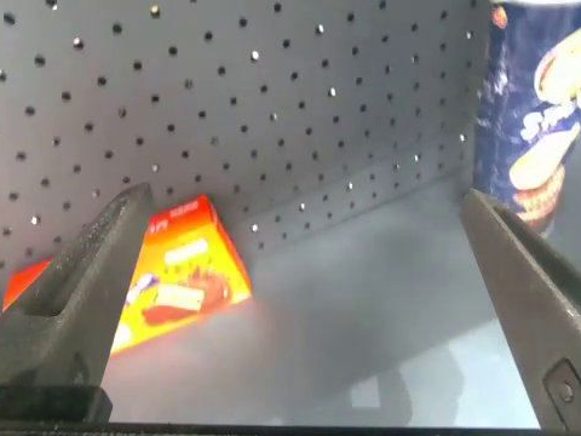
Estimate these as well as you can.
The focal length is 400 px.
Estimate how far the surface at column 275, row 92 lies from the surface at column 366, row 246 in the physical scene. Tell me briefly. Approximately 16.9cm.
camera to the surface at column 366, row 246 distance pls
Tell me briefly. Close to 38.1cm.
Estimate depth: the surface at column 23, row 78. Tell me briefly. About 23.3cm from the camera.
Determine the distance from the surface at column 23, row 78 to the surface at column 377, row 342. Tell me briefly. Approximately 30.2cm.
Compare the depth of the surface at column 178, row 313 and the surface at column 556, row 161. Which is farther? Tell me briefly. It's the surface at column 178, row 313.
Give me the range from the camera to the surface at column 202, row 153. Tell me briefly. It's about 30.6cm away.
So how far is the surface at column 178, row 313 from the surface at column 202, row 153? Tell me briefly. ~14.4cm
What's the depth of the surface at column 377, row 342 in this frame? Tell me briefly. Approximately 31.3cm.
